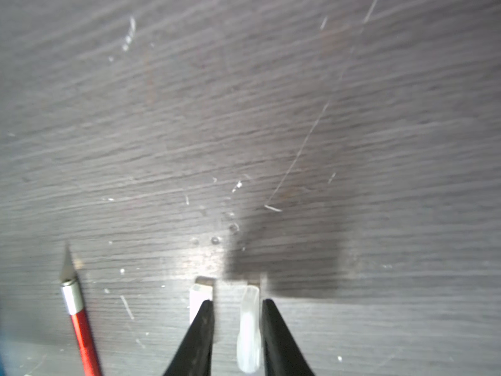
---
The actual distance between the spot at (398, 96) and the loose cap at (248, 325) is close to 11.5 cm.
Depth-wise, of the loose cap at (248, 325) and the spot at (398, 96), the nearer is the spot at (398, 96).
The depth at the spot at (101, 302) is 13.4 cm.
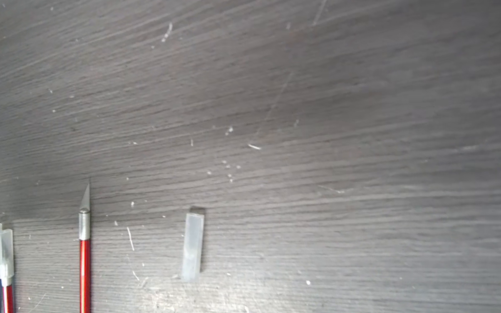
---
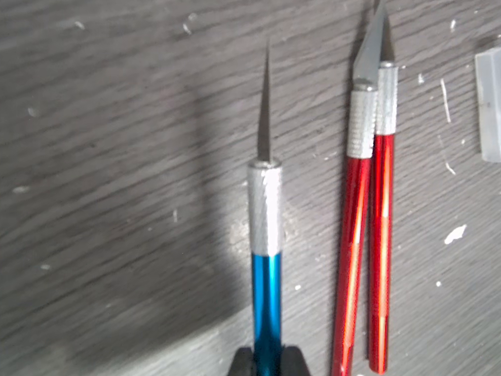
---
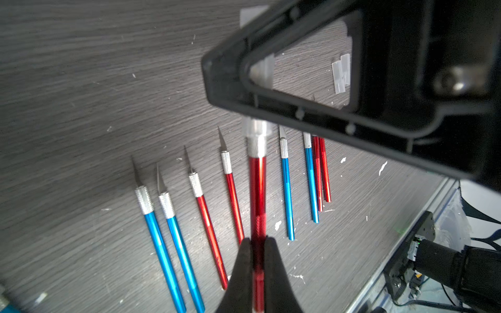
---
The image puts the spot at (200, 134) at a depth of 16.0 cm.
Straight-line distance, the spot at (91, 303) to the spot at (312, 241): 22.2 cm.
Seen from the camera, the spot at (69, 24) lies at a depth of 11.6 cm.
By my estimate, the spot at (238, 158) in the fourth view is 17.8 cm from the camera.
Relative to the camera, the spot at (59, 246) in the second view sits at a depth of 21.1 cm.
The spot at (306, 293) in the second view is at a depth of 17.2 cm.
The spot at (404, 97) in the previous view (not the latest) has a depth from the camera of 11.3 cm.
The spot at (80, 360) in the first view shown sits 15.9 cm from the camera.
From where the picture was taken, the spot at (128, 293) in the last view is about 13.8 cm away.
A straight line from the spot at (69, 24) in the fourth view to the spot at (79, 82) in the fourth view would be 3.5 cm long.
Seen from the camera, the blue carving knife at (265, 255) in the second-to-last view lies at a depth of 7.8 cm.
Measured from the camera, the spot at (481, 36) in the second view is 15.1 cm away.
